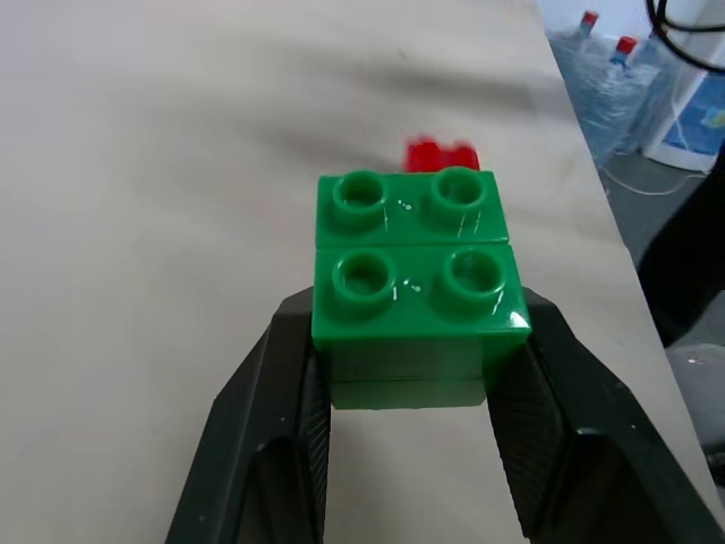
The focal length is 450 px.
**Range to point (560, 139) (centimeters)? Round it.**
About 29 centimeters from the camera.

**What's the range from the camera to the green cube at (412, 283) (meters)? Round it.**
It's roughly 0.07 meters from the lens.

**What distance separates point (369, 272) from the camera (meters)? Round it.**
0.07 meters from the camera.

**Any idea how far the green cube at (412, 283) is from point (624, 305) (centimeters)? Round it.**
~16 centimeters

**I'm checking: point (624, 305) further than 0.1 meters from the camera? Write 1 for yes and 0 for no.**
1

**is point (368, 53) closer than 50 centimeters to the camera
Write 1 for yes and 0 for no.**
1

